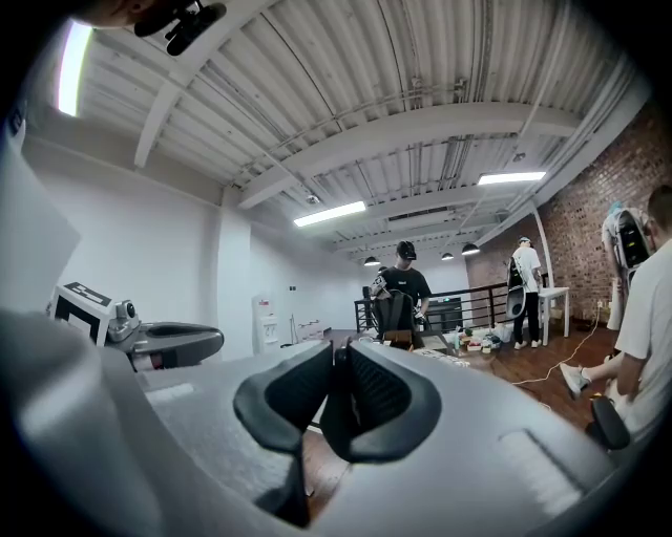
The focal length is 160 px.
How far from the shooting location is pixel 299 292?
12.059ft

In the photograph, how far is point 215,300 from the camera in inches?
70.66

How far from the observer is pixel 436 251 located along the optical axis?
15.702 feet

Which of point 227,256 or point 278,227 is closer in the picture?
point 227,256

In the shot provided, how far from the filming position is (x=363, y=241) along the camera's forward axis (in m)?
4.808

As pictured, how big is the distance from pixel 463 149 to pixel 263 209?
3462 mm

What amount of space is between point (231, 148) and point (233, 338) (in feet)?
8.276

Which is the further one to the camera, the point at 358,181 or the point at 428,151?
the point at 358,181

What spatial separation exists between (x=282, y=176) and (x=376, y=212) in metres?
2.019

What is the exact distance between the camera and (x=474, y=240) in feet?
13.755

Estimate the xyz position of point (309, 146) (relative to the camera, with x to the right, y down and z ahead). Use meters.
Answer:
(-0.366, -1.489, 1.680)

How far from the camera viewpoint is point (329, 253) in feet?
16.612

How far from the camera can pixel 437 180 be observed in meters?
2.364

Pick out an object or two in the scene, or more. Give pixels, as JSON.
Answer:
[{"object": "ribbed white ceiling", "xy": [420, 74]}]

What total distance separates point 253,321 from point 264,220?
72.73 inches

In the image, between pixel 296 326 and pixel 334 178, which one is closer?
pixel 334 178

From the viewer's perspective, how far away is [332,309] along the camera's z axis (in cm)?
485.7

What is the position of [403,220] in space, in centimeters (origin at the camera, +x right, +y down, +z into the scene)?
(144.0, -101.2, 331.4)
